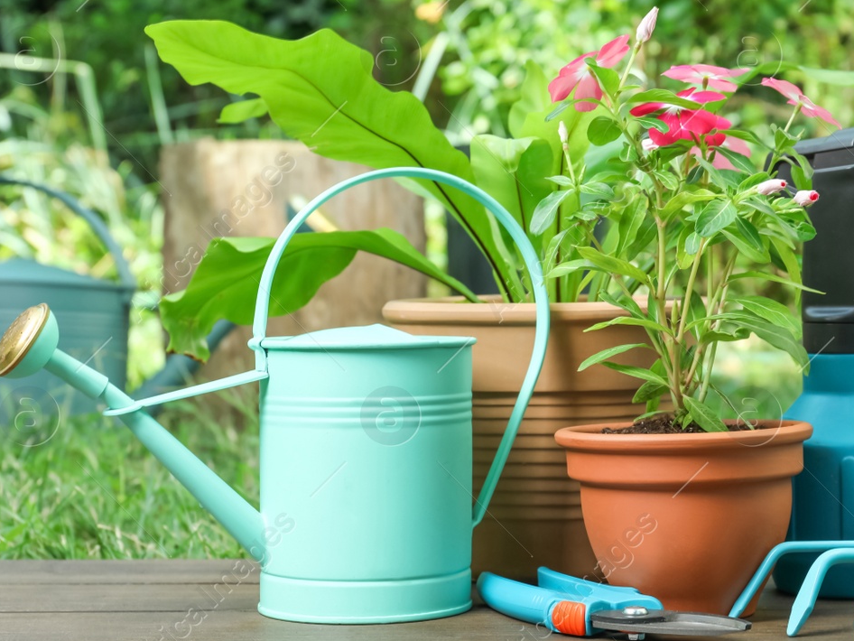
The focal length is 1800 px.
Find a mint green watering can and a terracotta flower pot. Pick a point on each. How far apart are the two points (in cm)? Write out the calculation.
Mint green watering can: pixel (338, 450), depth ≈ 114.5 cm
Terracotta flower pot: pixel (553, 407), depth ≈ 123.5 cm
Gap across the image ≈ 13.8 cm
Depth gap = 123.5 − 114.5 = 9.0 cm
Total distance = √(gap across the image² + depth gap²) = √(13.8² + 9.0²) = 16.5 cm
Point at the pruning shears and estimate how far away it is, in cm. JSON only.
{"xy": [595, 608], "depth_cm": 112.3}
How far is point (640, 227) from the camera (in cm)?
120.5
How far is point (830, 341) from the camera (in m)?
1.25
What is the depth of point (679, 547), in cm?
113.6
